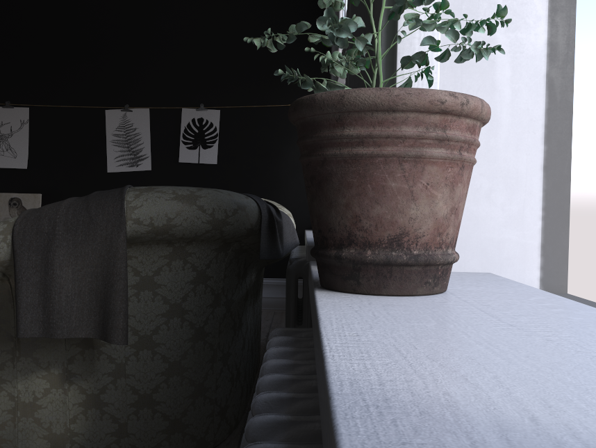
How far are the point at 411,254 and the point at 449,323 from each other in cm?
25

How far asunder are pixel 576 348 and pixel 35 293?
6.36 feet

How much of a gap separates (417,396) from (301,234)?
19.8 feet

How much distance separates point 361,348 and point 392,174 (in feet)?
1.41

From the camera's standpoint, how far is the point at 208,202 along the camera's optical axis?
2.33 meters

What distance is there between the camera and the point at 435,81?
143cm

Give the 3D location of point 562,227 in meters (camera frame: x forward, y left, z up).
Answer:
(1.52, -0.65, -0.01)

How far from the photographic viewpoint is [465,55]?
3.56 ft

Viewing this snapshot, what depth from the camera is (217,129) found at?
6.47 m

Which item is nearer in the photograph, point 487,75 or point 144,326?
point 487,75

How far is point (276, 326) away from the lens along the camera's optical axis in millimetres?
5557

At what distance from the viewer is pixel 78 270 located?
2202 mm

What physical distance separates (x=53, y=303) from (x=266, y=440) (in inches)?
66.0

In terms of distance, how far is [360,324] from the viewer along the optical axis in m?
0.78

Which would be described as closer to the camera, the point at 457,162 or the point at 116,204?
the point at 457,162

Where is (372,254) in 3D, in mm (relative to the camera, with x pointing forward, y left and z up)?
(1037, -126, -51)

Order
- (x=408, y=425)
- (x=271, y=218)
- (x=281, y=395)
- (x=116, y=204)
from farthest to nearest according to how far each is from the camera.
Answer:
(x=271, y=218), (x=116, y=204), (x=281, y=395), (x=408, y=425)

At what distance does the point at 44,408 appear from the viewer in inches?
95.2

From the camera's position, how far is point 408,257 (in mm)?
1032

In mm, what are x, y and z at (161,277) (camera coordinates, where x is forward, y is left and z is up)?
(2444, 541, -213)

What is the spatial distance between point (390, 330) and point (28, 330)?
1772 millimetres

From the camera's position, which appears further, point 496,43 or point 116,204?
point 116,204

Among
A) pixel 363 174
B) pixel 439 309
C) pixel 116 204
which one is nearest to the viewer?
pixel 439 309
